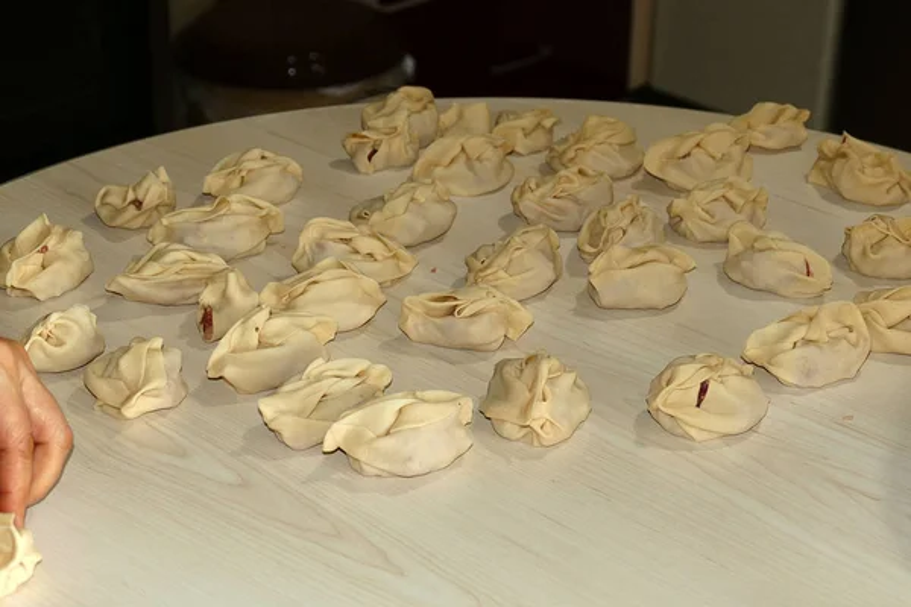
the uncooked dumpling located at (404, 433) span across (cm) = 5.1
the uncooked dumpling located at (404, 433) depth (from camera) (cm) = 121.4
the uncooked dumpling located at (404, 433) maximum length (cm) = 9.0
